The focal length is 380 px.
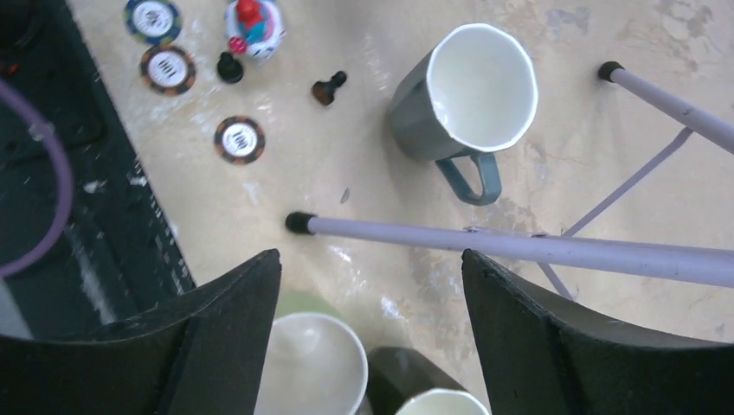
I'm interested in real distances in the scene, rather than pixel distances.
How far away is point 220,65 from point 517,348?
300 mm

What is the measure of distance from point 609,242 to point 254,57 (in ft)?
0.95

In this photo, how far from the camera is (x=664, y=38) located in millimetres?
433

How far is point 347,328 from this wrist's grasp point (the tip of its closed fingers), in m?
0.10

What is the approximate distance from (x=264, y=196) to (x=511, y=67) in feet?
0.70

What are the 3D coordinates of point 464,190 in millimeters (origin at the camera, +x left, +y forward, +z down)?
(-71, 295, -17)

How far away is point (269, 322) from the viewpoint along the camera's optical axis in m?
0.13

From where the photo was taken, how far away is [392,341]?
1.138 ft

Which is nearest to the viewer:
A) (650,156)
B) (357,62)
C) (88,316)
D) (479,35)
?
(479,35)

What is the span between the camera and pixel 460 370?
1.200ft

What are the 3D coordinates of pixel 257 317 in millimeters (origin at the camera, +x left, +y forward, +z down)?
(37, 118, 33)

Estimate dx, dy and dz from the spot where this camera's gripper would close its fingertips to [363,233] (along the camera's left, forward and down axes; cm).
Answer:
(0.6, 11.8, -1.1)

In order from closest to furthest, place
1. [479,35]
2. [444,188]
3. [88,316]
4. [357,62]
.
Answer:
[479,35]
[88,316]
[357,62]
[444,188]

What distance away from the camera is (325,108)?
0.33 m

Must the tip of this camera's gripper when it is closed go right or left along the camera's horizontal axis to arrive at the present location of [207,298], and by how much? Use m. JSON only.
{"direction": "left", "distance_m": 0.039}

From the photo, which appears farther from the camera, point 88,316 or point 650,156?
point 650,156

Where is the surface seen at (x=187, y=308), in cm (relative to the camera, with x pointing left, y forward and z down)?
(4.4, 8.7, 2.2)

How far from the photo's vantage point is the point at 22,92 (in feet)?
0.86

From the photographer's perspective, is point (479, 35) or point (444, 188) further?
point (444, 188)

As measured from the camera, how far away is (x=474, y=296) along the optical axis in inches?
5.21

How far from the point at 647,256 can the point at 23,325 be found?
0.39 meters

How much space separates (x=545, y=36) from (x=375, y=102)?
0.666ft

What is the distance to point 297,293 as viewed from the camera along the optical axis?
1.056 feet

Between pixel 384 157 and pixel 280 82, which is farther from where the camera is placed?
pixel 384 157

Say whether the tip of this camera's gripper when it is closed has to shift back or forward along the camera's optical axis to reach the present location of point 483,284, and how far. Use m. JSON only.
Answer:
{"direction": "back", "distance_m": 0.027}

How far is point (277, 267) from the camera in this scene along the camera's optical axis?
0.14 metres

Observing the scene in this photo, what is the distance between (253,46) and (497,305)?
24.1 cm
